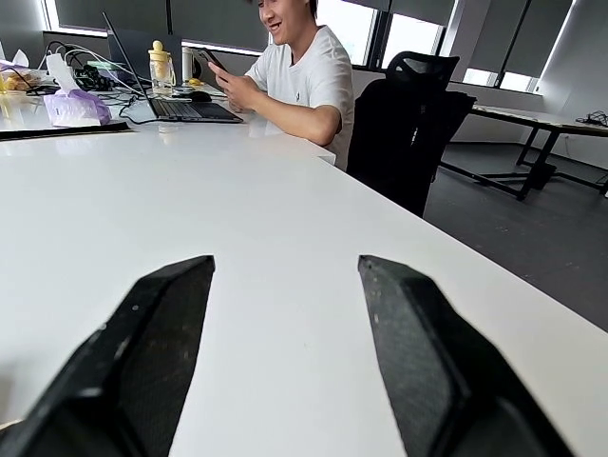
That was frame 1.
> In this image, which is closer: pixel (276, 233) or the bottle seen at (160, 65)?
pixel (276, 233)
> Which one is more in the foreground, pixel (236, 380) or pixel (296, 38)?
pixel (236, 380)
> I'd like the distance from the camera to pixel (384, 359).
3 in
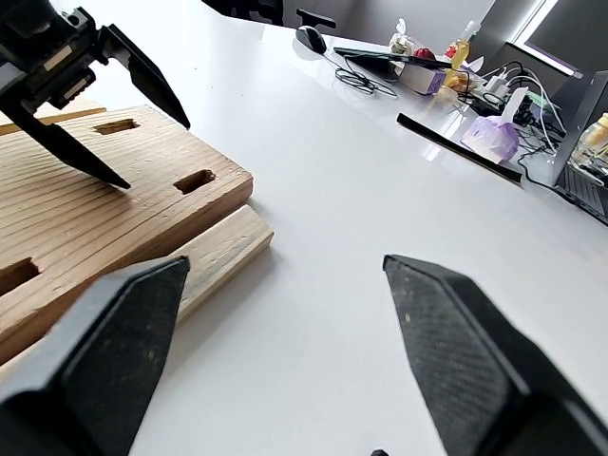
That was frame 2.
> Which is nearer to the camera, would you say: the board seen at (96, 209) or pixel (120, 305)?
pixel (120, 305)
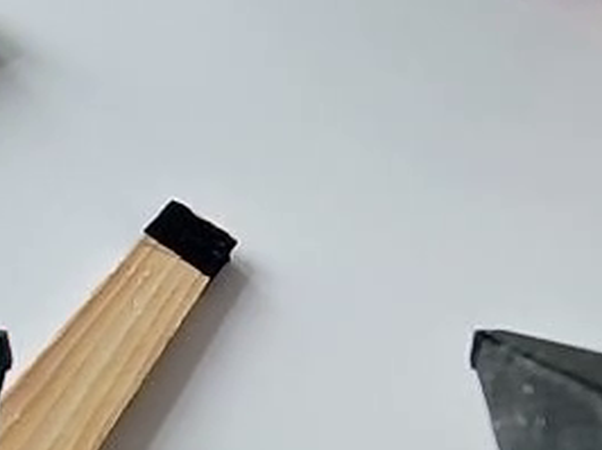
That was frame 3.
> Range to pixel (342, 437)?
7 in
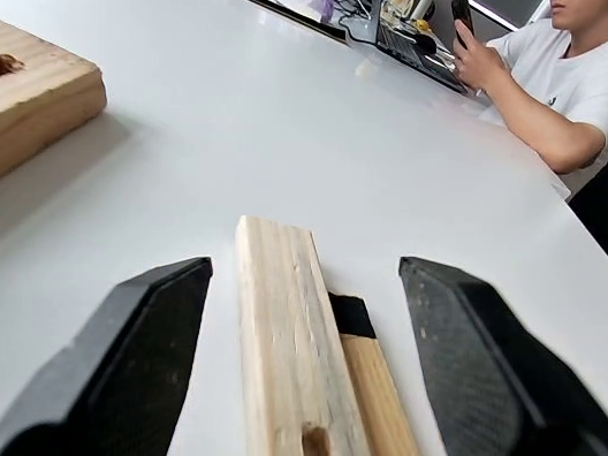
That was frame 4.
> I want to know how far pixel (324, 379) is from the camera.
4 in
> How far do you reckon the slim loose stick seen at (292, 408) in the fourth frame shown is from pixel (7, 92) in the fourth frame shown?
7 in
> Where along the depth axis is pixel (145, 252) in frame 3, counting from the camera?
7 in
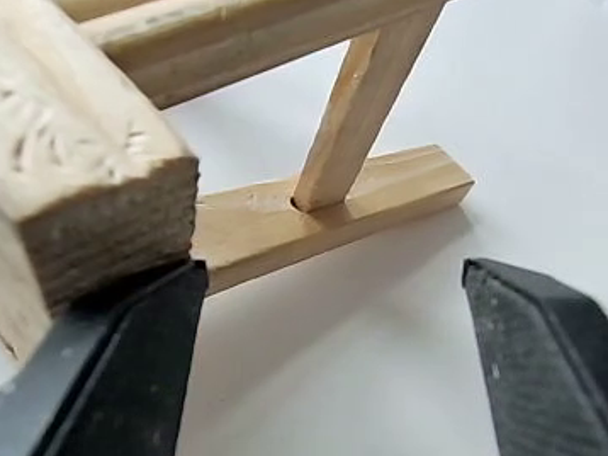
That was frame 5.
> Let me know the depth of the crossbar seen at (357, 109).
7 in
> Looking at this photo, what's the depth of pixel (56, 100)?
3 in
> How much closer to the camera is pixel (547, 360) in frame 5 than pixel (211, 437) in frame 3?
4 in
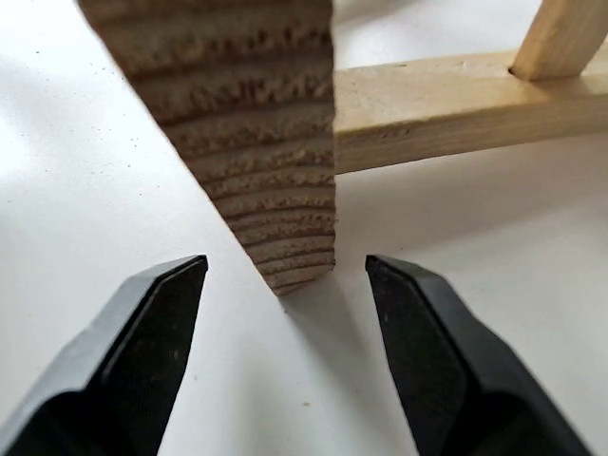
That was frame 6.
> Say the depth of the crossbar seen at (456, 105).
4 in
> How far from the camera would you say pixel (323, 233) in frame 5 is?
8 in
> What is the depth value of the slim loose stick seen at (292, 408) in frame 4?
4 in
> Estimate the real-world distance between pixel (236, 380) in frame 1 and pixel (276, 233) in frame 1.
7 in
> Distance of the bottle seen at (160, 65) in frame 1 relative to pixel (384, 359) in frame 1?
42 in
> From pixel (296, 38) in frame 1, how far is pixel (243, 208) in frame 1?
28 in
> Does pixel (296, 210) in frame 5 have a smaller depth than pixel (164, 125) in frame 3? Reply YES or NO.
YES
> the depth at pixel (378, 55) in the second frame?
29 in
